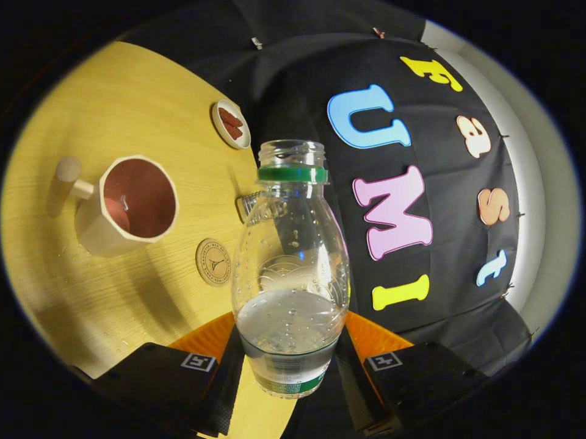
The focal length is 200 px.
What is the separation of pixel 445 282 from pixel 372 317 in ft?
1.267

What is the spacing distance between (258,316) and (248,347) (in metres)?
0.031

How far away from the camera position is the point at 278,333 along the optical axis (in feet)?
0.271

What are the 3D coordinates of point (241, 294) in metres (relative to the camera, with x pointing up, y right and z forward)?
(-0.042, -0.026, 0.090)

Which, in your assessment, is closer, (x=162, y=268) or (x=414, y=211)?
(x=162, y=268)

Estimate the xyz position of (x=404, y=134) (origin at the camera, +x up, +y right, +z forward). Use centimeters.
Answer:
(38.4, 43.0, 62.3)

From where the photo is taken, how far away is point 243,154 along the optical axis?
2.078ft

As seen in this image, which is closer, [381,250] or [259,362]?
[259,362]

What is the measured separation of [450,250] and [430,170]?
15.47 inches

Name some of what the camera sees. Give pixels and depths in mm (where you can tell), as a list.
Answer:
- wooden table (128, 97)
- round cork coaster (212, 262): 313 mm
- small white dish (231, 123): 571 mm
- pale cup (130, 207)
- uncapped bottle (291, 262): 84 mm

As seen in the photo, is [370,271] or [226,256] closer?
[226,256]

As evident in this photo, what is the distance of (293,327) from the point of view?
8.2cm

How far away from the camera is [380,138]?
0.643 m

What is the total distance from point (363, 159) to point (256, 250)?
69.3cm

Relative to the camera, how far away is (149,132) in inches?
10.45

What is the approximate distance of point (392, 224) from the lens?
67.5cm

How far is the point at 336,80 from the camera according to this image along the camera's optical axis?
636mm

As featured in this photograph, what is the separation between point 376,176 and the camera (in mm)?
664
